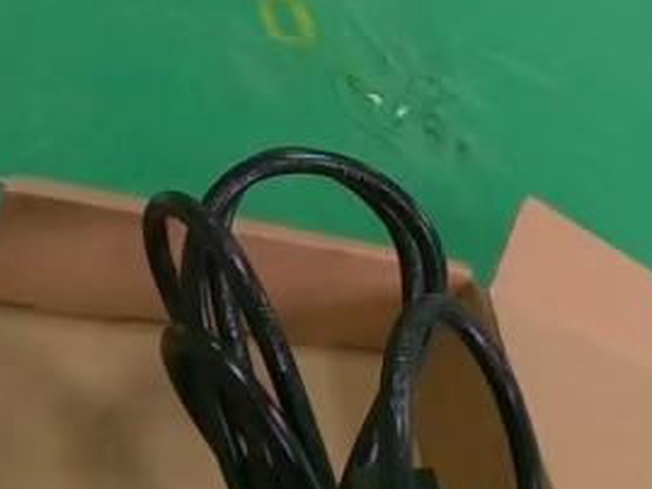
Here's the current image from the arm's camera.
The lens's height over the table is 0.280 meters.
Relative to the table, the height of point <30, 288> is 0.022 meters.
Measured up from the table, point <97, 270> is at 0.035 meters.
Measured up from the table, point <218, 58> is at 0.000 meters.
